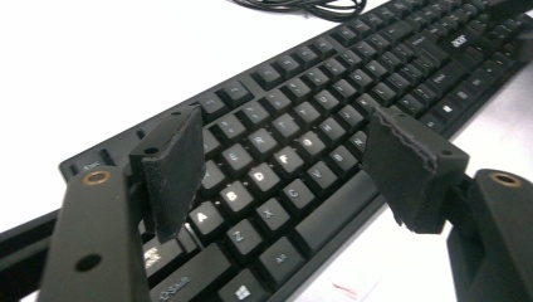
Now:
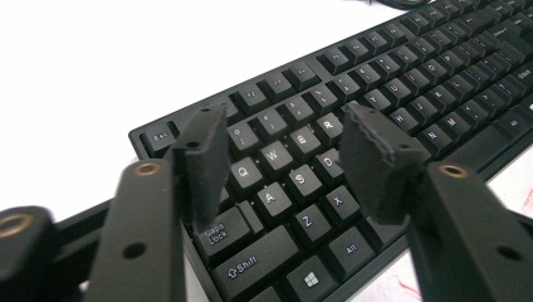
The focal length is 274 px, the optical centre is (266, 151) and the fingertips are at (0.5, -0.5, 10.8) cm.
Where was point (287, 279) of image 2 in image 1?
[218, 295]
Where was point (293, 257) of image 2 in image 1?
[224, 273]
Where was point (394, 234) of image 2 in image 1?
[322, 240]
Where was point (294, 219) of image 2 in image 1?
[226, 236]
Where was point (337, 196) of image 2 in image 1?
[268, 209]
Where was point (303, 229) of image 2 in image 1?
[234, 245]
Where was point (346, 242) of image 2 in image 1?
[276, 252]
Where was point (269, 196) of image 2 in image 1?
[201, 215]
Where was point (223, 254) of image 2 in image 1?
[156, 277]
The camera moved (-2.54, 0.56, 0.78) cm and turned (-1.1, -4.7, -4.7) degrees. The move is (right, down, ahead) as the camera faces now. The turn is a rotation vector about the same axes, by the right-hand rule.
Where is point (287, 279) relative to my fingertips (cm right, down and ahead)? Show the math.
Same point in image 1: (218, 295)
Lens distortion: small
Corrected for the turn = (218, 295) rotated by (1.1, 4.7, 4.7) degrees = (230, 283)
Shift in x = 230 - 287 = -57 px
Pixels from centre = 230 - 266 = -36 px
Depth = (focal length × move right - pixels from centre × move ahead) / shift = (274 × (-2.54) - (-36) × 0.78) / (-57) = (-695.96 - (-28.08)) / (-57) = -667.88 / (-57) = 11.7 cm
Right of the camera = (x - centre x) × depth / focal length = (287 - 266) × 11.7 / 274 = 0.9 cm
Down from the camera = (y - centre y) × depth / focal length = (279 - 151) × 11.7 / 274 = 5.5 cm
Offset = (right, down, depth) - fingertips = (0.9, 5.5, 11.7) - (0.5, -0.5, 10.8) = (0.4, 6.0, 0.9) cm
Is that point where the fingertips would close? no
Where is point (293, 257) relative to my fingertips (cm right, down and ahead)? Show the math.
Same point in image 1: (224, 273)
Lens distortion: small
Corrected for the turn = (224, 273) rotated by (1.1, 4.7, 4.7) degrees = (238, 263)
Shift in x = 238 - 293 = -55 px
Pixels from centre = 238 - 266 = -28 px
Depth = (focal length × move right - pixels from centre × move ahead) / shift = (274 × (-2.54) - (-28) × 0.78) / (-55) = (-695.96 - (-21.84)) / (-55) = -674.12 / (-55) = 12.3 cm
Right of the camera = (x - centre x) × depth / focal length = (293 - 266) × 12.3 / 274 = 1.2 cm
Down from the camera = (y - centre y) × depth / focal length = (257 - 151) × 12.3 / 274 = 4.8 cm
Offset = (right, down, depth) - fingertips = (1.2, 4.8, 12.3) - (0.5, -0.5, 10.8) = (0.7, 5.3, 1.5) cm
Is that point where the fingertips would close? no
